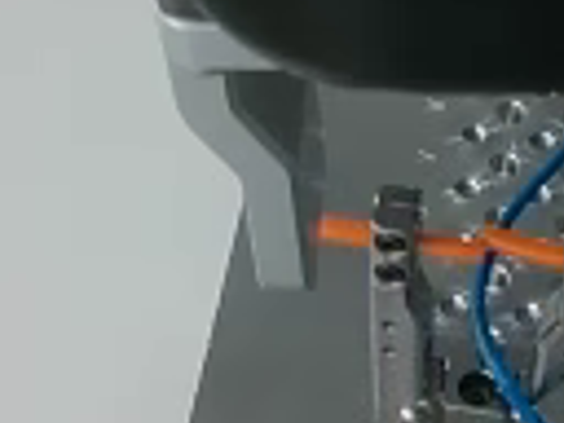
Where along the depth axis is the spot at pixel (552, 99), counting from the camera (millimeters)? roughly 393 mm
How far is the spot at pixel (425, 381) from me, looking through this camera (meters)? roughly 0.200 m
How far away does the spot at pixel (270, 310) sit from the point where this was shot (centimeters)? roughly 35.8 cm
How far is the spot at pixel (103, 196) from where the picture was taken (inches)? roughly 15.7 in
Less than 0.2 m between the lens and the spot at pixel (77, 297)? no
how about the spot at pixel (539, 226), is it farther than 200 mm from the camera yes
